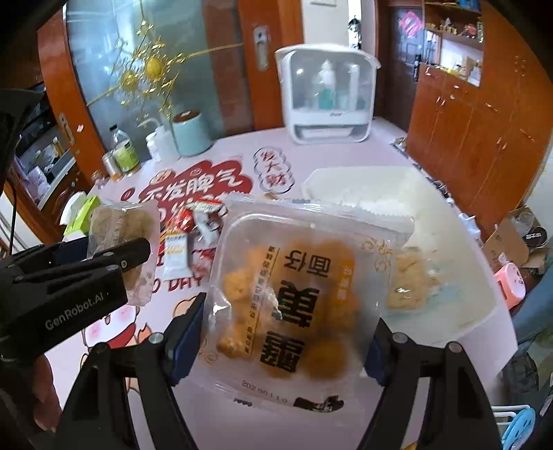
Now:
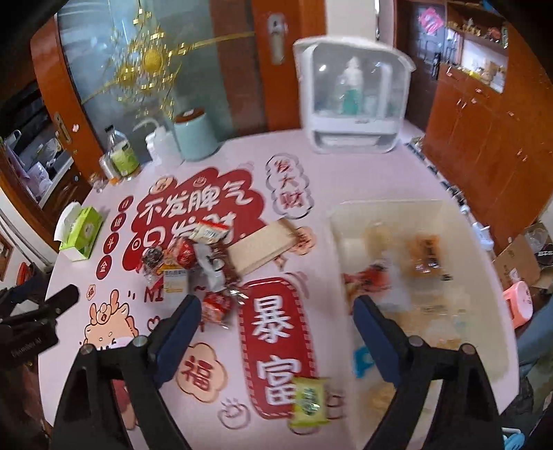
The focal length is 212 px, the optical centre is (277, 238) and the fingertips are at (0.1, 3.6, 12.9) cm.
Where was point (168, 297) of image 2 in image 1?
[169, 258]
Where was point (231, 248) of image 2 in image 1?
[225, 216]
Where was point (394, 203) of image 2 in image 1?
[362, 170]
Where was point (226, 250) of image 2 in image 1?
[220, 218]
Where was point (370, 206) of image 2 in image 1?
[341, 173]
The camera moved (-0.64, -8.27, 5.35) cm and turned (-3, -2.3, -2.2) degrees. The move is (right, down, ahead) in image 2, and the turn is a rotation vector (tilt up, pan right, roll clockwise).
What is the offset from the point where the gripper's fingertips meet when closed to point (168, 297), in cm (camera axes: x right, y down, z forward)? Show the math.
Match in image 1: (169, 258)
Lens distortion: too large to triangulate
Depth by eye ≈ 29.0 cm
Right of the camera ≈ -16.9 cm
Down from the camera ≈ 9.2 cm
Offset = (right, down, depth) - fingertips = (-16.9, 9.2, 29.0) - (0.1, 3.6, 12.9) = (-17.0, 5.6, 16.1) cm
Between the fingers? no
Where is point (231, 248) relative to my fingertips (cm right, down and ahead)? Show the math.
Match in image 1: (225, 216)
Lens distortion: small
With the camera's turn undone = (225, 216) rotated by (3, 2.3, 2.2) degrees = (235, 203)
Parallax in y = 203 - 248 = -45 px
Pixels from centre = 203 - 238 = -35 px
Depth = (focal length · move down - pixels from centre · move ahead) / parallax = (212 · (-8.27) - (-35) · 5.35) / (-45) = (-1753.24 - (-187.25)) / (-45) = -1565.99 / (-45) = 34.8 cm
Right of the camera = (x - centre x) · depth / focal length = (231 - 277) · 34.8 / 212 = -7.6 cm
Down from the camera = (y - centre y) · depth / focal length = (248 - 238) · 34.8 / 212 = 1.6 cm
Offset = (right, down, depth) - fingertips = (-7.6, 1.6, 34.8) - (0.1, 3.6, 12.9) = (-7.7, -2.0, 21.9) cm
Between the fingers? no
